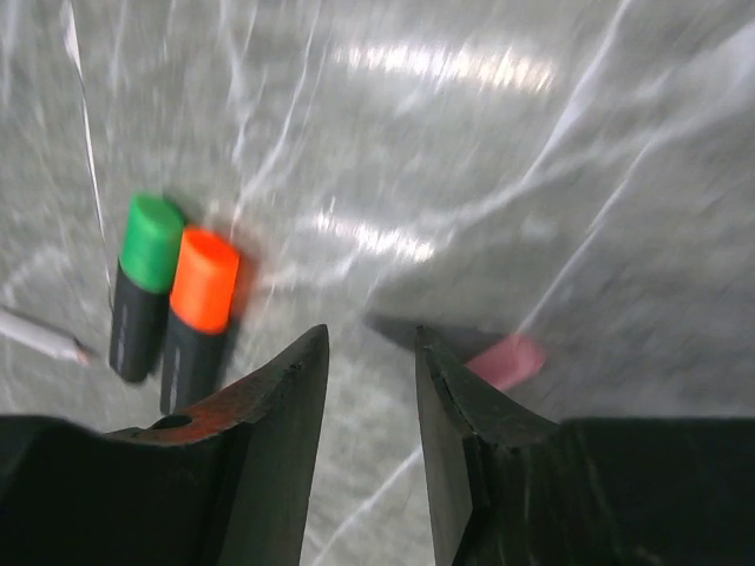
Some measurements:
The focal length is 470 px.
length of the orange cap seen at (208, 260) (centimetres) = 3.8
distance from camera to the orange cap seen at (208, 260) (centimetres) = 16.8
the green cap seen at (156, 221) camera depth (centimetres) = 17.8
